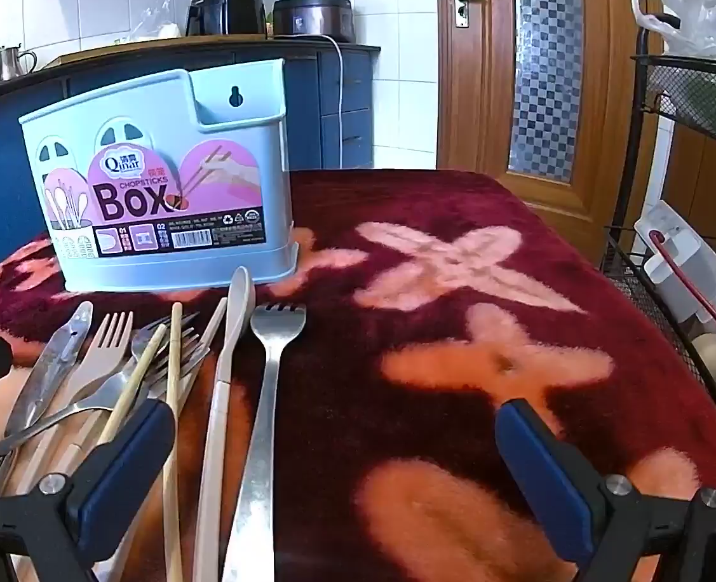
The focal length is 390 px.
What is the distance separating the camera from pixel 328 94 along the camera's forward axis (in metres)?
1.238

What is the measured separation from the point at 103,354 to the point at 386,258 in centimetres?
19.1

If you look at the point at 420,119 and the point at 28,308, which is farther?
the point at 420,119

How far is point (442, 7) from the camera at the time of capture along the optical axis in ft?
3.774

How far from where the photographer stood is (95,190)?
0.661 ft

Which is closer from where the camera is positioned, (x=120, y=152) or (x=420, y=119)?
(x=120, y=152)

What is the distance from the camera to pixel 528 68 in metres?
1.148

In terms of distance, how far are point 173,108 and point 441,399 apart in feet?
0.672

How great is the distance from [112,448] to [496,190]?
43.7cm

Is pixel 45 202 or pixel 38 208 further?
pixel 38 208

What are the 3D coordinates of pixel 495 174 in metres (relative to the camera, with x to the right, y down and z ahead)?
(0.541, -0.451, 1.405)

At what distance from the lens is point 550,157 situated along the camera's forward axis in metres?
1.280

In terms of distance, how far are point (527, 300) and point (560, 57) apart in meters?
1.351

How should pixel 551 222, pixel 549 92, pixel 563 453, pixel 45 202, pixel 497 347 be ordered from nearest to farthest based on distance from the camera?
pixel 563 453 → pixel 497 347 → pixel 45 202 → pixel 549 92 → pixel 551 222

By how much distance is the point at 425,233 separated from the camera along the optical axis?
31.1 centimetres

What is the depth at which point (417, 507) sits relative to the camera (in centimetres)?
11.0

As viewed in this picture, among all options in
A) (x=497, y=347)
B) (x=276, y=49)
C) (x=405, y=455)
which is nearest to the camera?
(x=405, y=455)

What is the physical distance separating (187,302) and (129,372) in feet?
0.227

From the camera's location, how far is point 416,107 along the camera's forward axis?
146.1 centimetres

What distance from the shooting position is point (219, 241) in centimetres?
23.3

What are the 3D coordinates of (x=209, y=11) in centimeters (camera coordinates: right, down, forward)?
(-45.5, -89.1, 93.1)

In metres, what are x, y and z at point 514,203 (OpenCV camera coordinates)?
(0.164, -0.091, 0.378)

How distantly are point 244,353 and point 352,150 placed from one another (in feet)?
4.703
